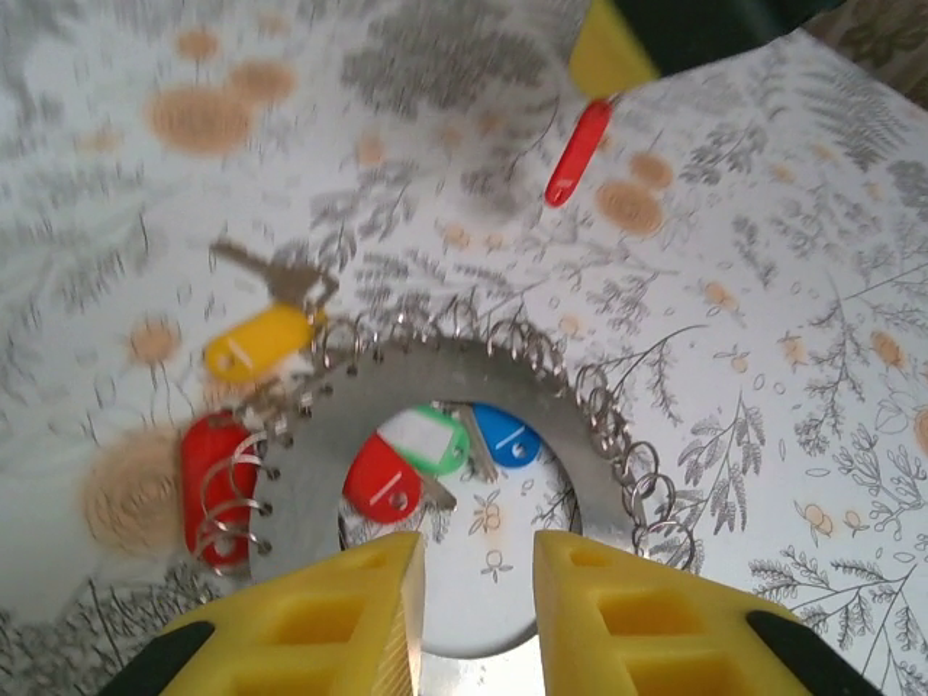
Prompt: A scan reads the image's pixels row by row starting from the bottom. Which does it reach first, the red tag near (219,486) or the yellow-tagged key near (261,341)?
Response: The red tag

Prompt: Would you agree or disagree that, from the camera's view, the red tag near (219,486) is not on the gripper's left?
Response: Disagree

